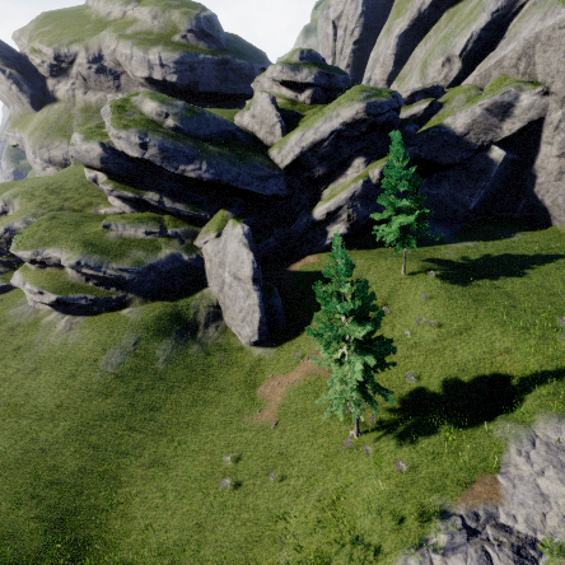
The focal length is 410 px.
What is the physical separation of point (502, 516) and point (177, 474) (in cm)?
1658

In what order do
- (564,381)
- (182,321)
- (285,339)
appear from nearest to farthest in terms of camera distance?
(564,381), (285,339), (182,321)

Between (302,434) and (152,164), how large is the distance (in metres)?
25.0

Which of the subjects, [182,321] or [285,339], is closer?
[285,339]

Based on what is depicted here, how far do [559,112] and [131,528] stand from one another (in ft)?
131

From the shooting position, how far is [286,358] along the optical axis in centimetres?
2961

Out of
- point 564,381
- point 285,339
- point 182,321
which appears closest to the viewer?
point 564,381

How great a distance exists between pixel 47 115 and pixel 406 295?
56.5 meters

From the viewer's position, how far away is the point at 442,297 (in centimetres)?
2688

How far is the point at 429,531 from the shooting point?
47.0 ft

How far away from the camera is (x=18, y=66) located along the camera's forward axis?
60655 millimetres

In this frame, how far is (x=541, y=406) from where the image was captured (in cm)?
1799

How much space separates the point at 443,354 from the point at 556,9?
94.4 feet

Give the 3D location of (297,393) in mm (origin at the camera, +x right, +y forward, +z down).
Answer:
(1103, 26343, 6700)

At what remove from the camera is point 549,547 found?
9.23 m

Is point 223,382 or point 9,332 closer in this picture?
point 223,382

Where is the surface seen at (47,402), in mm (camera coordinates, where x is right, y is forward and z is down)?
(-14286, 28497, 7159)

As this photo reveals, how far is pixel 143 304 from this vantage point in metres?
34.3

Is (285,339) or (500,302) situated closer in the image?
(500,302)

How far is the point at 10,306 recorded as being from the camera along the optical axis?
124 feet

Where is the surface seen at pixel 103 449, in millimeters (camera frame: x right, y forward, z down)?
(-9886, 26009, 9235)

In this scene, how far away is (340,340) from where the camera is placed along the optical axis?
60.9 ft

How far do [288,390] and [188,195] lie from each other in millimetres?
19846
